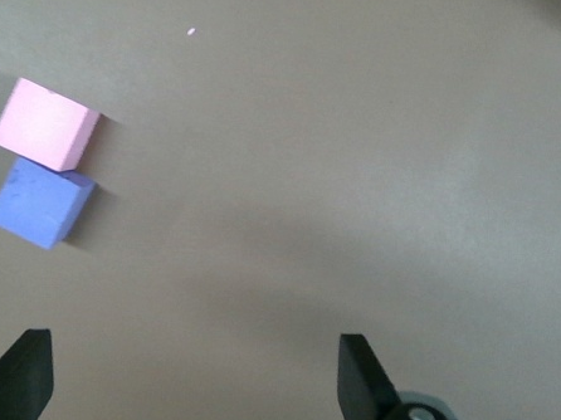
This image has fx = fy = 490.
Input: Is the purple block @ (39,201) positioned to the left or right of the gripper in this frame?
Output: Left.
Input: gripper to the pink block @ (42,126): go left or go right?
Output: Left.
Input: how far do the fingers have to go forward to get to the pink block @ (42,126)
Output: 10.0 inches.
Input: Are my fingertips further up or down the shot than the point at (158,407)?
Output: Up.
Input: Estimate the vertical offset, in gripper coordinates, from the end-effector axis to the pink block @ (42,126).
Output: 3.2 inches up.
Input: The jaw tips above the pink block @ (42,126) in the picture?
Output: No.
